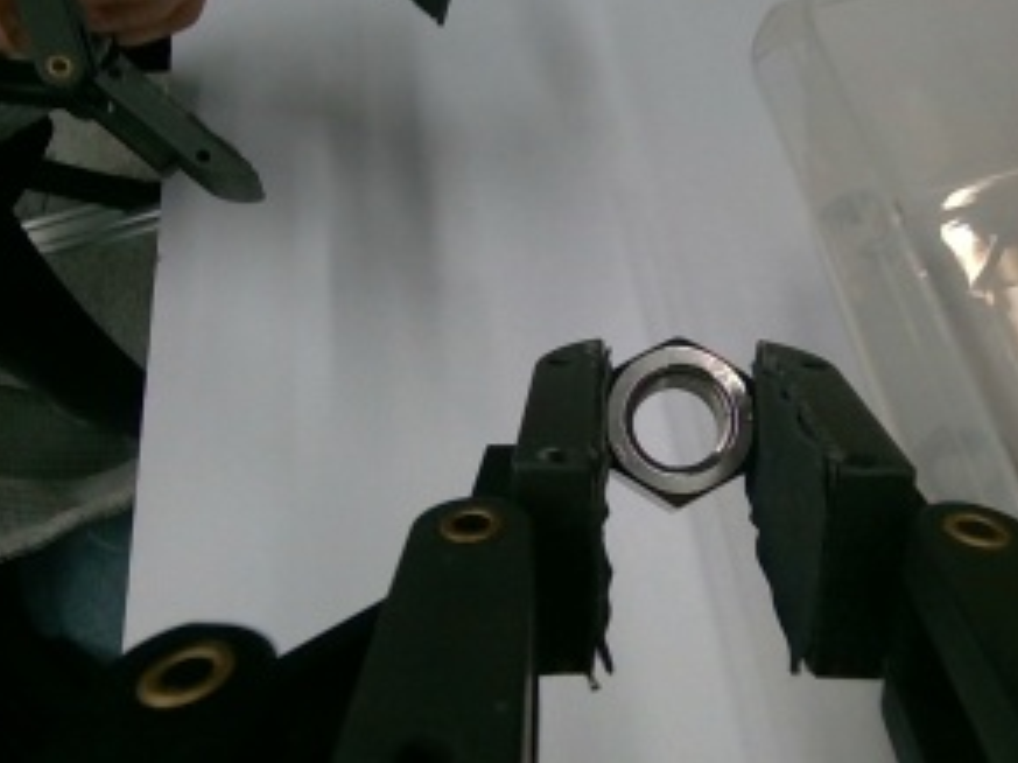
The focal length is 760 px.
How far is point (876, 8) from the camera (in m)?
0.164
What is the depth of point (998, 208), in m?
0.245
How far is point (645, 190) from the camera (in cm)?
27.4
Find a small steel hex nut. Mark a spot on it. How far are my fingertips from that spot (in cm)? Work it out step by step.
Where the fingertips would meet: at (664, 390), depth: about 11.2 cm
Small steel hex nut: at (673, 365), depth: about 9.4 cm
Ahead = object depth - fingertip depth = 9.4 - 11.2 = -1.8 cm
Right of the fingertips: about 0.0 cm
Down from the fingertips: about -0.4 cm
Distance = sqrt(ahead^2 + right^2 + down^2) = sqrt((-1.8)^2 + 0.0^2 + (-0.4)^2) = 1.8 cm
